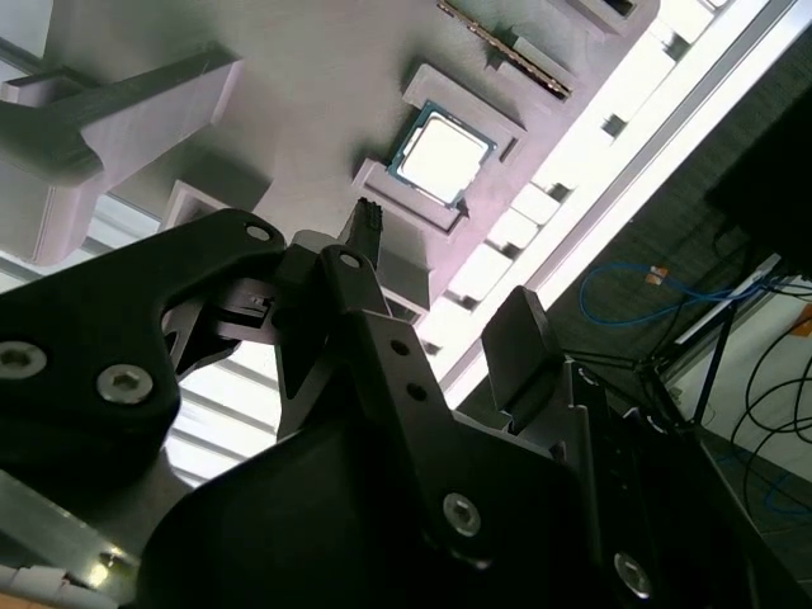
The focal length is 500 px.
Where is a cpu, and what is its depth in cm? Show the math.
Pixel: (440, 155)
Edge pixels: (407, 135), (473, 178)
Size in the image = √((473 - 407)² + (178 - 135)²) = 79 px
Real size ≈ 3.6 cm
Distance from the camera = focal length × real size / size in the image = 500 × 3.6 / 79 = 22.8 cm
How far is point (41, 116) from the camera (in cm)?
11.3
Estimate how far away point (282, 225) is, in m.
0.263
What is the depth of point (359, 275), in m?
0.113
